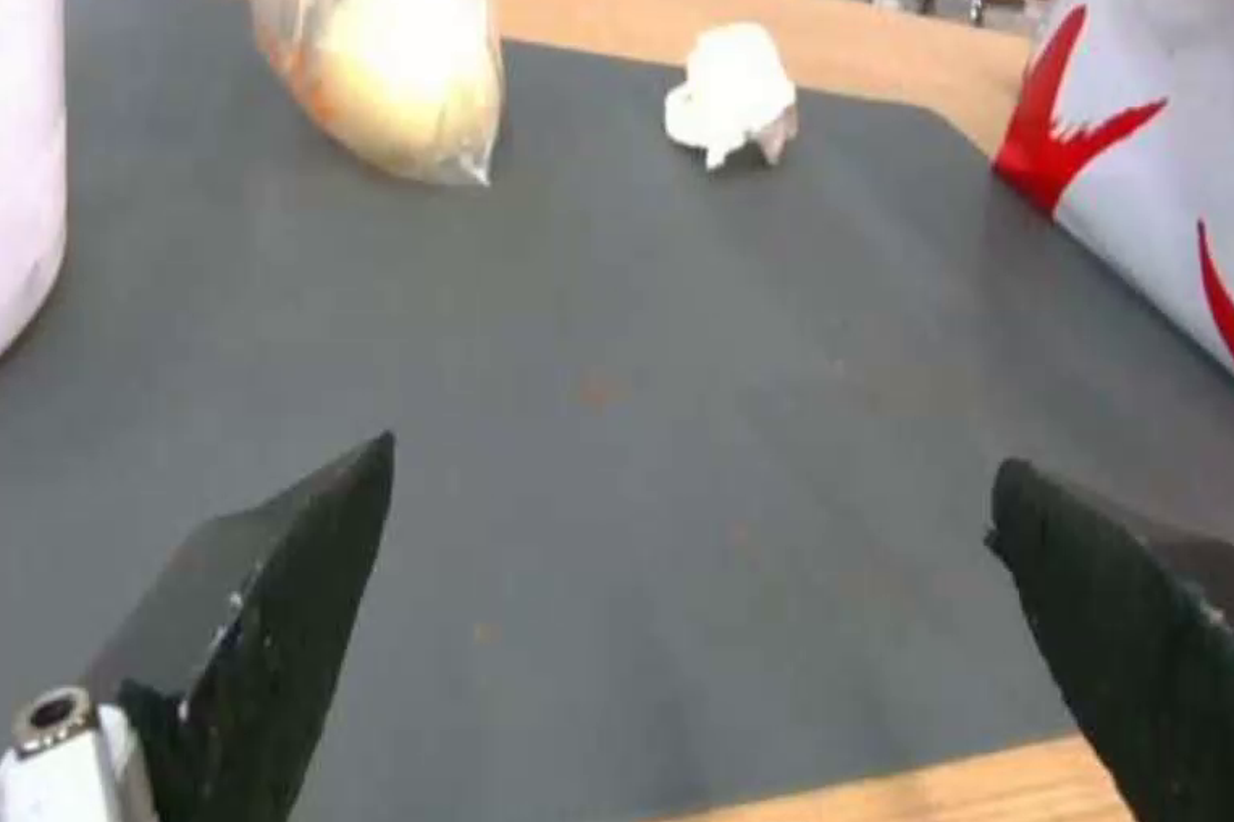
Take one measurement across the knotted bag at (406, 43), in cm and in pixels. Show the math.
True size ≈ 9.4 cm
Opposite edges: (257, 43), (499, 43)
Apparent size = 499 − 257 = 242 px
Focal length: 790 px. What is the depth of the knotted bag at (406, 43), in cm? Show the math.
Depth = focal length × true size / apparent size = 790 × 9.4 / 242 = 30.7 cm
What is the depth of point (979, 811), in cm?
18.5
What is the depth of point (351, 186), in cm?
31.1
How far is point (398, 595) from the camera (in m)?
0.191
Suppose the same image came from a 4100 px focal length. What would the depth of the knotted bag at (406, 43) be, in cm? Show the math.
Depth = focal length × true size / apparent size = 4100 × 9.4 / 242 = 159.3 cm
